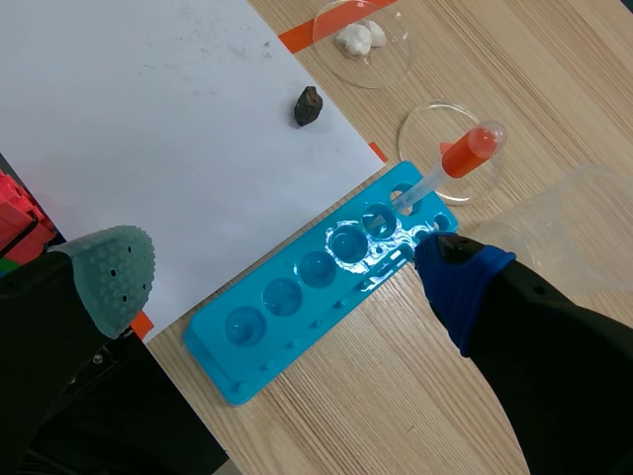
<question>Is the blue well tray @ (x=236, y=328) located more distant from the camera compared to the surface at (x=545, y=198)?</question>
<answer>no</answer>
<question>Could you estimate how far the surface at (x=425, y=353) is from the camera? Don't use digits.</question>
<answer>twenty-seven centimetres</answer>
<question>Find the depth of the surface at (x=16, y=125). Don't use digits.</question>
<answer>twenty-five centimetres</answer>
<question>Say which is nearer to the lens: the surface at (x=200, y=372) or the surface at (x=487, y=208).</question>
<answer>the surface at (x=200, y=372)</answer>
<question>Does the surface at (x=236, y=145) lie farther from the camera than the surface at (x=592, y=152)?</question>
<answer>no</answer>
